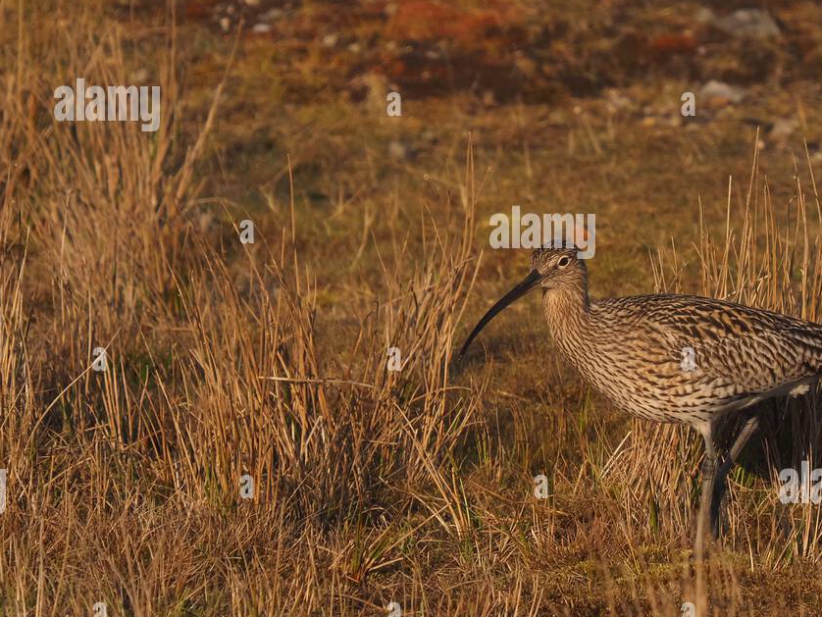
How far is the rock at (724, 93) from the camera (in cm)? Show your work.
Edge pixels: (701, 88), (743, 99)
True size ≈ 32.6 cm
Size in pixels = √((743 - 701)² + (99 - 88)²) = 43 px
Focal length ≈ 1710 px
Distance from the camera = focal length × true size / size in pixels = 1710 × 32.6 / 43 = 1296.4 cm
